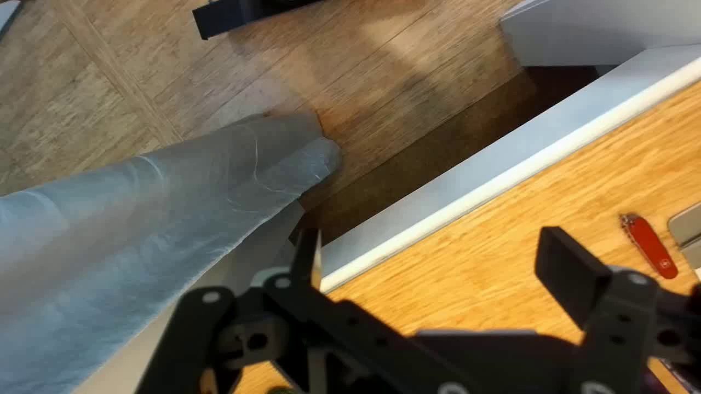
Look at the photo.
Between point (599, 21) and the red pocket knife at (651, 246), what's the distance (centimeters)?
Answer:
roughly 31.8 cm
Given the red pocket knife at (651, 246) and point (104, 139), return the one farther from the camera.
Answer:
point (104, 139)
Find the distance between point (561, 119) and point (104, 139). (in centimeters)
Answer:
roughly 129.2 cm
